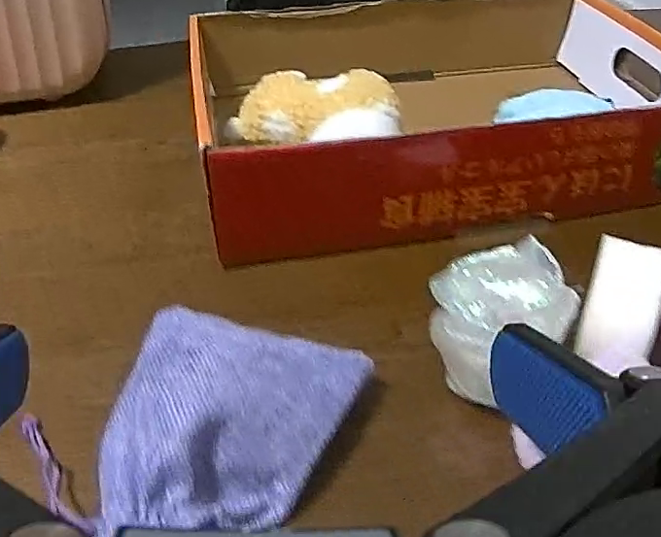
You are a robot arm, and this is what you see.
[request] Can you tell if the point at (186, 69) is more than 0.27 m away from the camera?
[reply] Yes.
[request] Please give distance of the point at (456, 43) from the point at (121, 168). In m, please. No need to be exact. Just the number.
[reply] 0.29
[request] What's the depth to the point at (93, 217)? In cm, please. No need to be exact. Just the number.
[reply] 42
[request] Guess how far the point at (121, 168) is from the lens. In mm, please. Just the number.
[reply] 470
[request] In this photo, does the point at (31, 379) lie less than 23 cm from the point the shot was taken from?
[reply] No.
